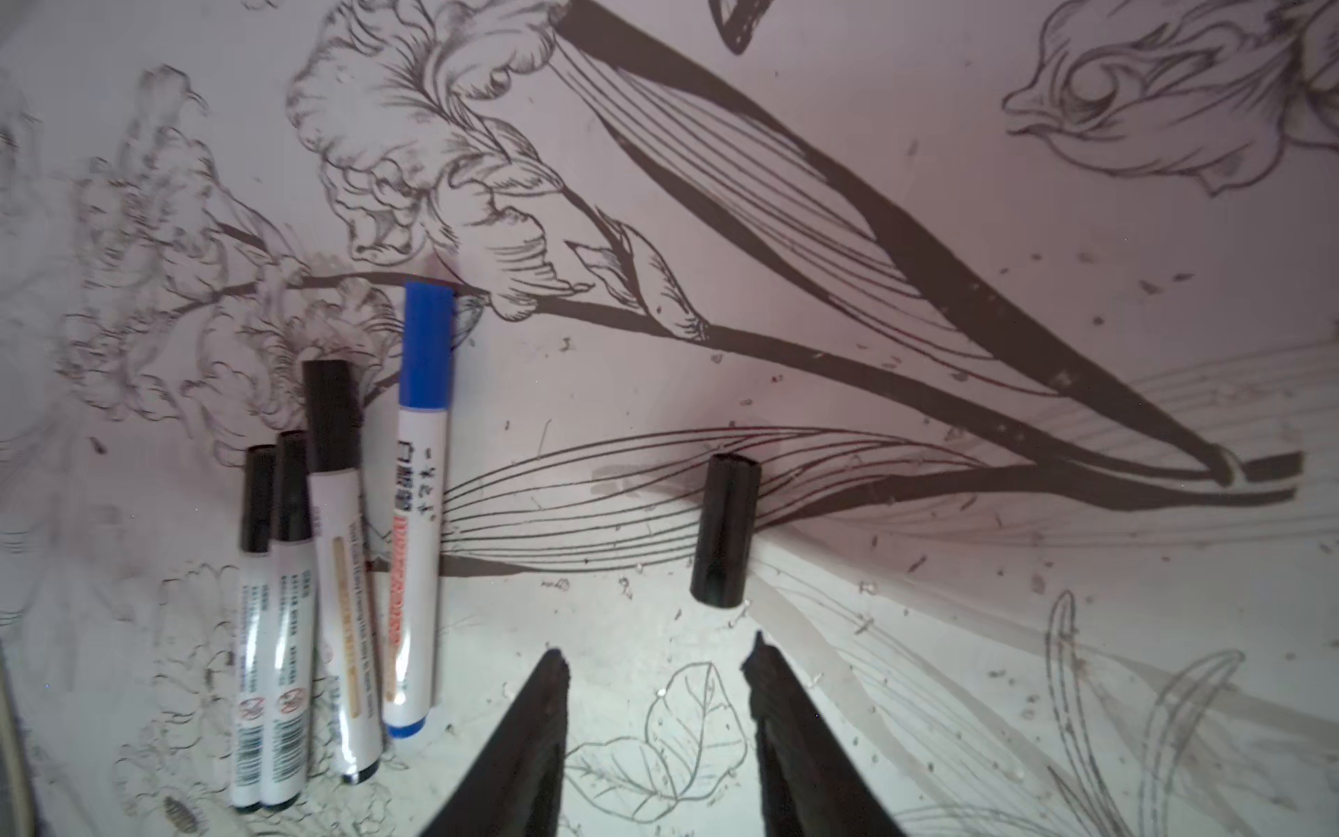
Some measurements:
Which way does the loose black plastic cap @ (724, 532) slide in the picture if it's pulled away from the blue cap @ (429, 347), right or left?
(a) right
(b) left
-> a
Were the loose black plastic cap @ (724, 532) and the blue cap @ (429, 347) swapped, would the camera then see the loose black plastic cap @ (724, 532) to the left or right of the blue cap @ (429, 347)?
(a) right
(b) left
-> b
